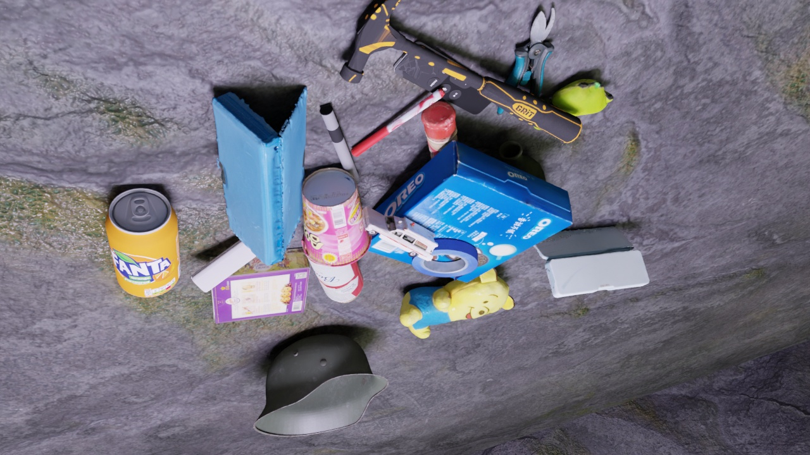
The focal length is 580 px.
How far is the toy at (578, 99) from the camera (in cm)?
75.5
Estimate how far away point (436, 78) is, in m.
0.677
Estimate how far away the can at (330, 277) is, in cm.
89.4
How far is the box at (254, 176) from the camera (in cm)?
70.1
